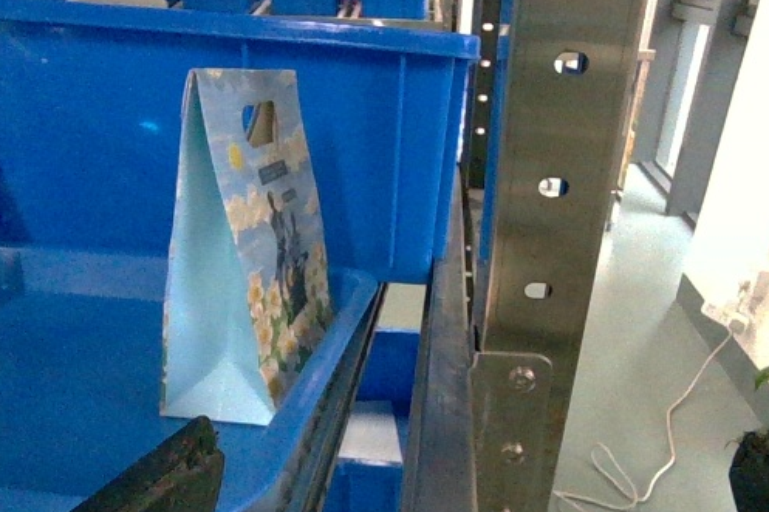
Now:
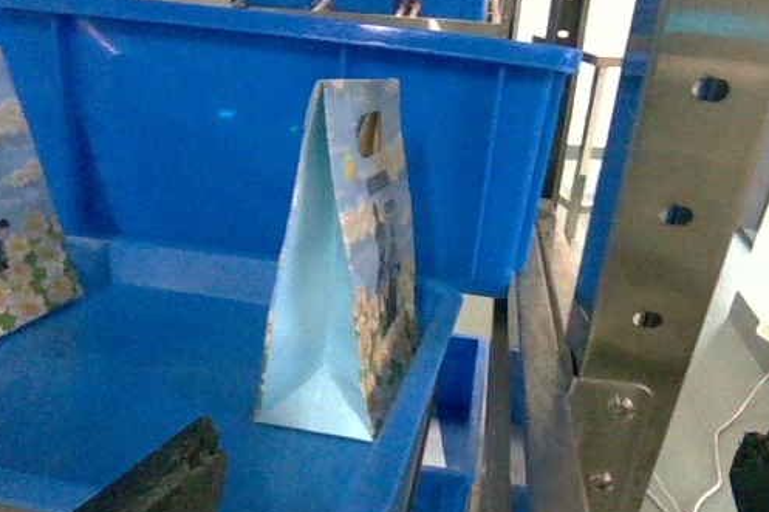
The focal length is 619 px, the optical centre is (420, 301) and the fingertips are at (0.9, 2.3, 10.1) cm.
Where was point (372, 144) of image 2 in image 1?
[271, 136]
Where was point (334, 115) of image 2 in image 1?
[213, 103]
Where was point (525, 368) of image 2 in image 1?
[431, 346]
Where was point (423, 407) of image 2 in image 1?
[321, 389]
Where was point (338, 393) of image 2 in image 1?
[241, 381]
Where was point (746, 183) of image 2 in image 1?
[615, 153]
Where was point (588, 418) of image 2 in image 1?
[493, 391]
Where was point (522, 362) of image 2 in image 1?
[429, 342]
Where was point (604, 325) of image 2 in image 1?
[498, 298]
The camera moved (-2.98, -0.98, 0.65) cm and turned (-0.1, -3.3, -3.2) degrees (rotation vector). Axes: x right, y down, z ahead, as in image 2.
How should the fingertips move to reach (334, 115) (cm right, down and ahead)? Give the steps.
In image 1: (213, 103)
Lens distortion: small
Corrected for the turn = (213, 103) rotated by (0.1, 3.3, 3.2) degrees = (263, 95)
Parallax in x = 263 - 334 = -71 px
Pixels from centre = 263 - 420 = -157 px
Depth = (focal length × move right - pixels from centre × move ahead) / parallax = (619 × (-2.98) - (-157) × 0.65) / (-71) = (-1844.62 - (-102.05)) / (-71) = -1742.57 / (-71) = 24.5 cm
Right of the camera = (x - centre x) × depth / focal length = (334 - 420) × 24.5 / 619 = -3.4 cm
Down from the camera = (y - centre y) × depth / focal length = (115 - 301) × 24.5 / 619 = -7.4 cm
From the fingertips = (right, down, depth) - fingertips = (-3.4, -7.4, 24.5) - (0.9, 2.3, 10.1) = (-4.3, -9.7, 14.4) cm
Between the fingers? no
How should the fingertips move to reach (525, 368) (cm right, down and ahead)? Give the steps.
In image 1: (431, 346)
Lens distortion: small
Corrected for the turn = (431, 346) rotated by (0.1, 3.3, 3.2) degrees = (464, 347)
Parallax in x = 464 - 525 = -61 px
Pixels from centre = 464 - 420 = 44 px
Depth = (focal length × move right - pixels from centre × move ahead) / parallax = (619 × (-2.98) - 44 × 0.65) / (-61) = (-1844.62 - 28.6) / (-61) = -1873.22 / (-61) = 30.7 cm
Right of the camera = (x - centre x) × depth / focal length = (525 - 420) × 30.7 / 619 = 5.2 cm
Down from the camera = (y - centre y) × depth / focal length = (368 - 301) × 30.7 / 619 = 3.3 cm
From the fingertips = (right, down, depth) - fingertips = (5.2, 3.3, 30.7) - (0.9, 2.3, 10.1) = (4.3, 1.0, 20.6) cm
Between the fingers? no
